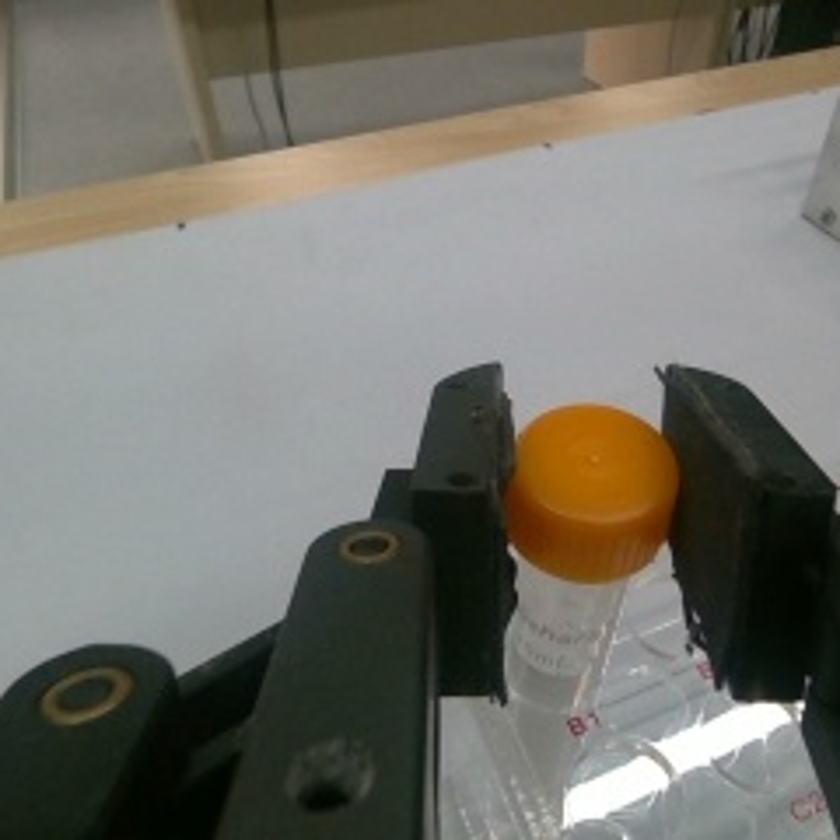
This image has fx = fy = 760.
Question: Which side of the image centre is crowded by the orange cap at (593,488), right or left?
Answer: Right

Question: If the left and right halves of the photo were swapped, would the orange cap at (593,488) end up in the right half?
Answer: No

